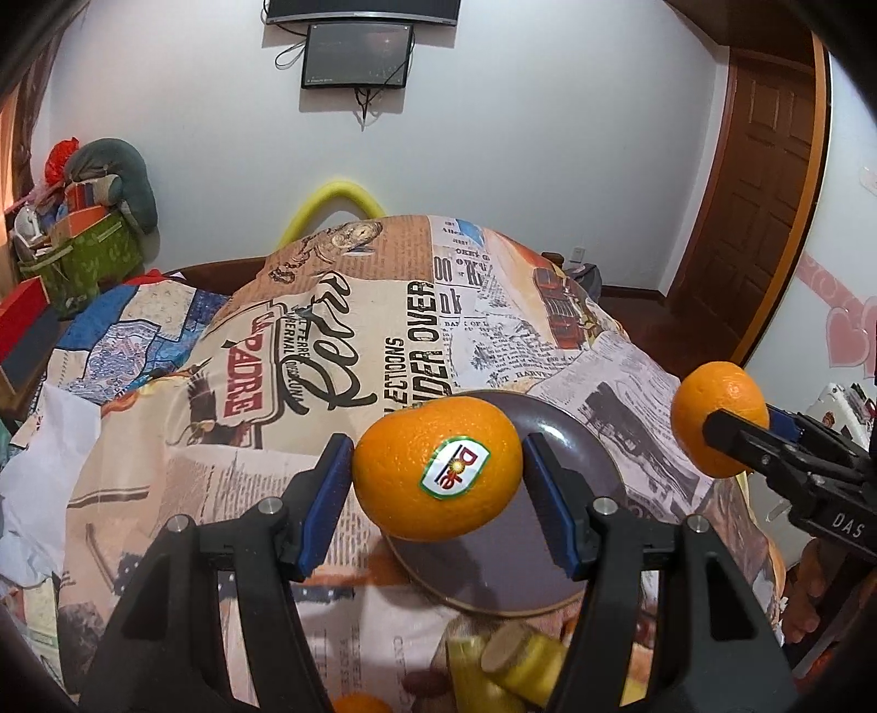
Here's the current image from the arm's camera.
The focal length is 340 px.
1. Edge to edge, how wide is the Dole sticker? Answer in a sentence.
A grasp on the Dole sticker requires a jaw opening of about 1.4 cm.
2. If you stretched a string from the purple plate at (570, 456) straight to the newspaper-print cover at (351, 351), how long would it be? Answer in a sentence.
A string stretched from the purple plate to the newspaper-print cover would measure 26.8 cm.
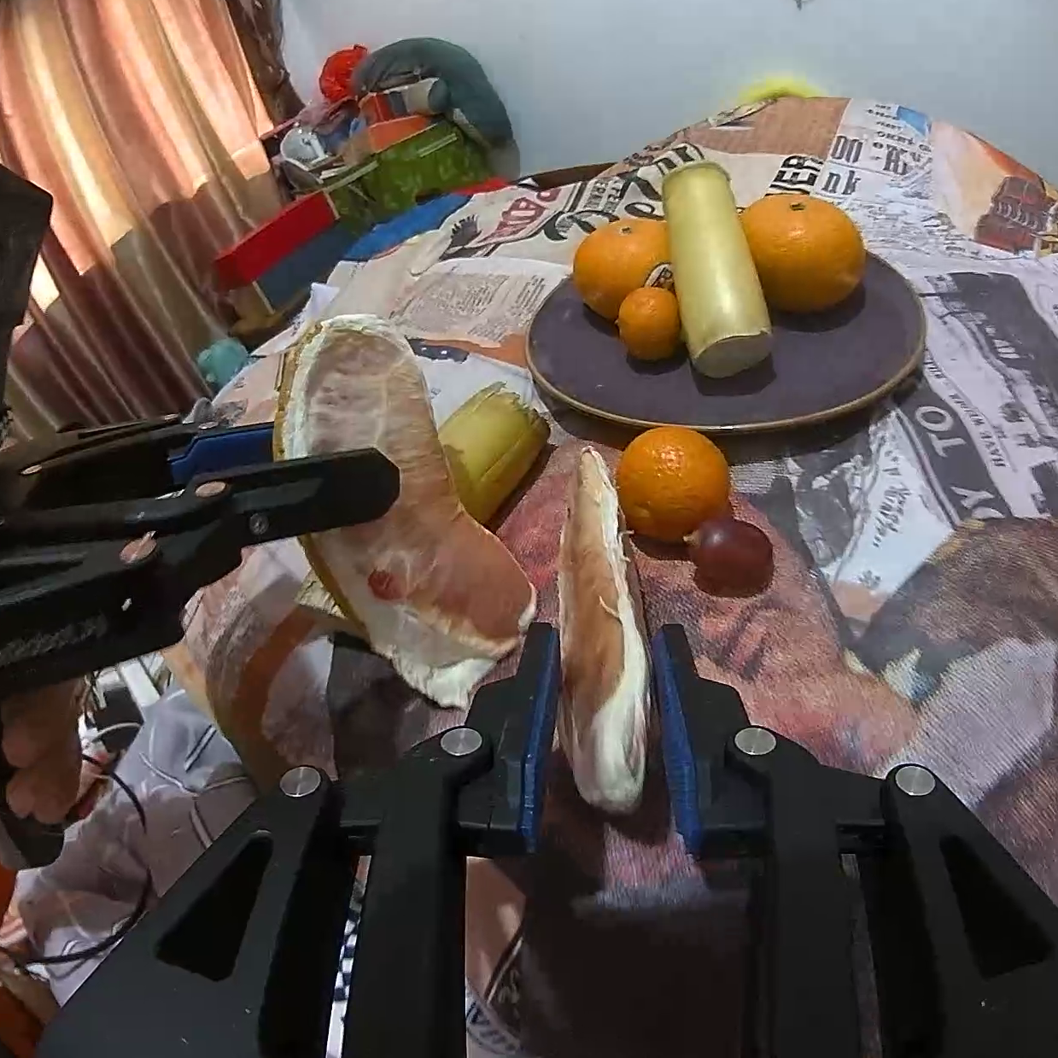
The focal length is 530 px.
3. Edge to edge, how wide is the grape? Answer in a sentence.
A grasp on the grape requires a jaw opening of about 2.5 cm.
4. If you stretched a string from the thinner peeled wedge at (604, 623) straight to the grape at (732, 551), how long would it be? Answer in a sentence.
A string stretched from the thinner peeled wedge to the grape would measure 5.3 cm.
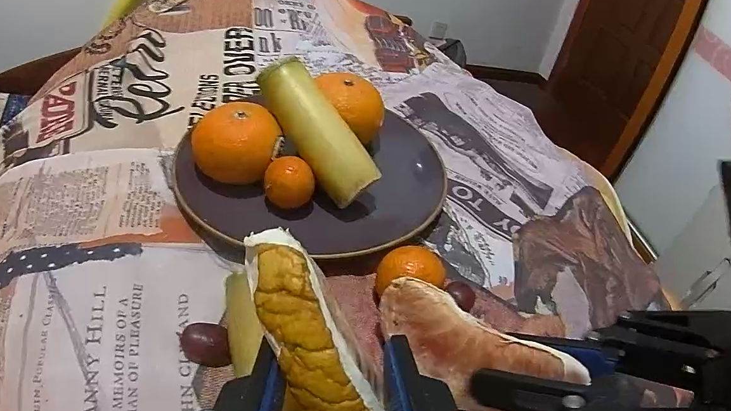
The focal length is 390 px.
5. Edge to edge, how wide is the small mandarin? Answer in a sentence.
A grasp on the small mandarin requires a jaw opening of about 3.3 cm.
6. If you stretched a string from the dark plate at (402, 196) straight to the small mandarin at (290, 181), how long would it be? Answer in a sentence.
A string stretched from the dark plate to the small mandarin would measure 8.3 cm.
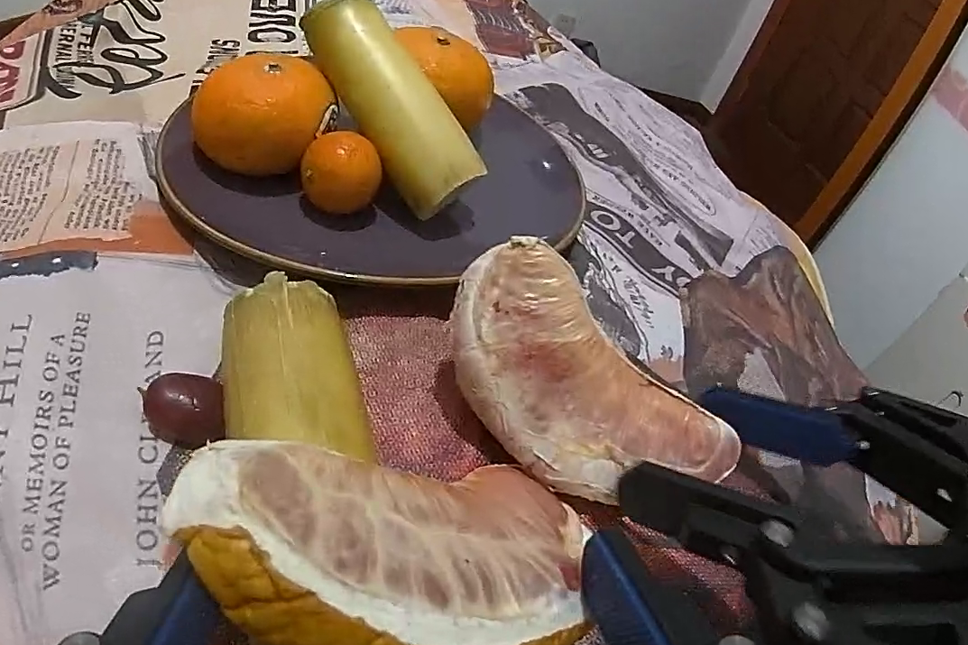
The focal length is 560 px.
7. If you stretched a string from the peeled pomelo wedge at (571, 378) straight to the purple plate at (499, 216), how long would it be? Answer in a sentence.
A string stretched from the peeled pomelo wedge to the purple plate would measure 11.5 cm.
